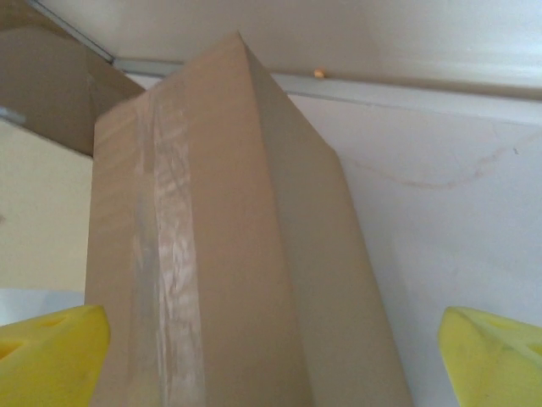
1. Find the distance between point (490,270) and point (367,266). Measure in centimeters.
Roughly 8.4 cm
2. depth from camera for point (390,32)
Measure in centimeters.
Roughly 26.8 cm
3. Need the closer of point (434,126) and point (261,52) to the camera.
Point (434,126)
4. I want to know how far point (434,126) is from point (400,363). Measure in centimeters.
Roughly 19.3 cm
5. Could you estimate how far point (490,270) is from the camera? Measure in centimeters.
Roughly 23.4 cm
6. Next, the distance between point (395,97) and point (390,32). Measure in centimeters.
Roughly 6.3 cm
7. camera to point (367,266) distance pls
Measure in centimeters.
Roughly 26.4 cm
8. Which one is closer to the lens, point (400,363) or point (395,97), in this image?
Point (400,363)
